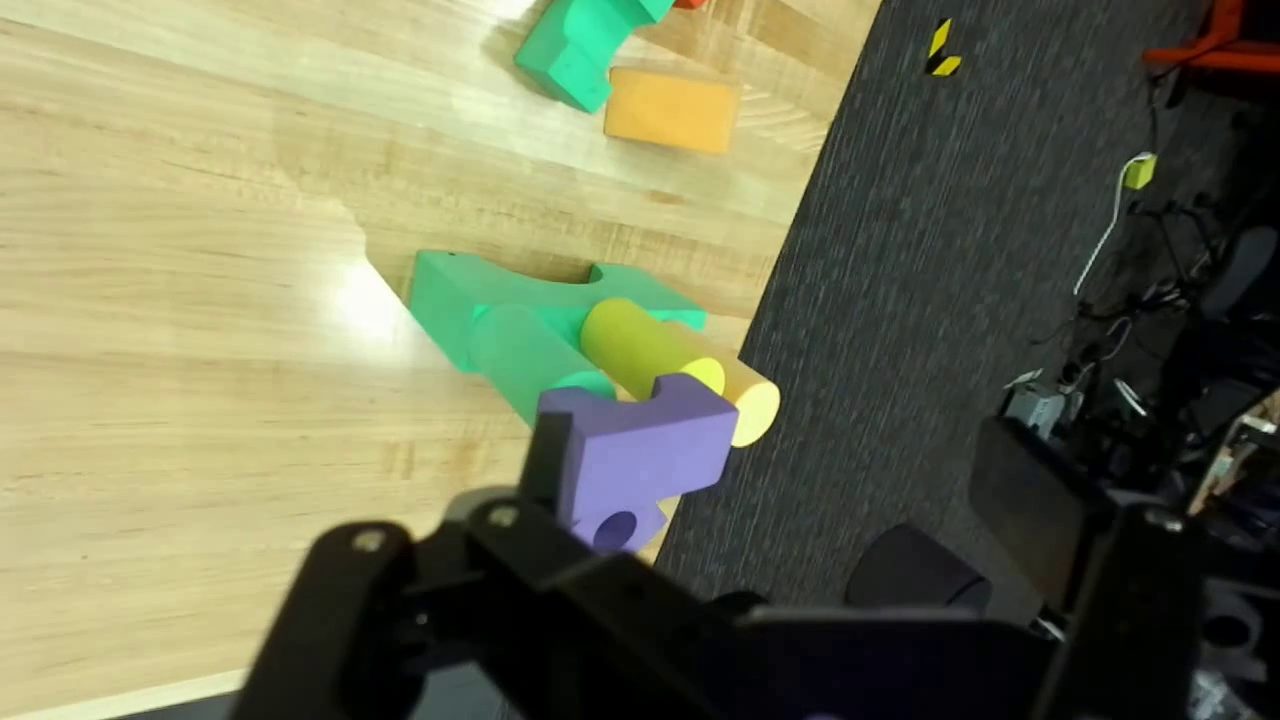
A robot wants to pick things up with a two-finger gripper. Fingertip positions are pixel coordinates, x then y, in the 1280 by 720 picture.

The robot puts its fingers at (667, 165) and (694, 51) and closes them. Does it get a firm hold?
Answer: Yes

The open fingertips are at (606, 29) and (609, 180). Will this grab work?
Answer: No

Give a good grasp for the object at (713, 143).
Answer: [[660, 161], [677, 54]]

